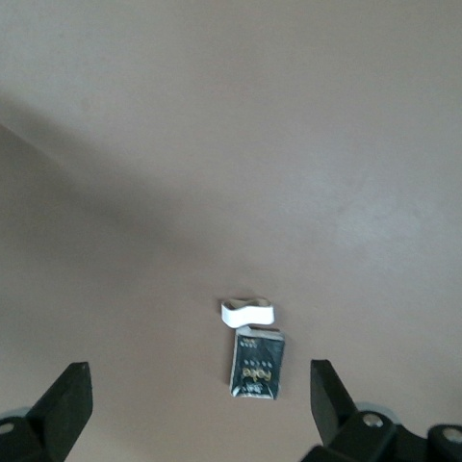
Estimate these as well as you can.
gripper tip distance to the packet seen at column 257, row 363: 26.0 cm
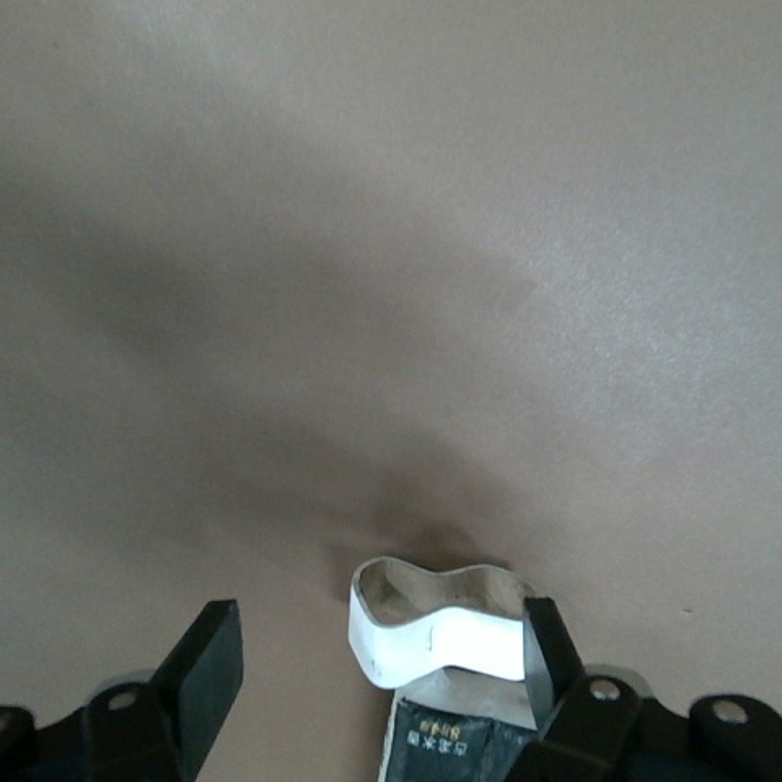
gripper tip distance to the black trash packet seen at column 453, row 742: 4.8 cm
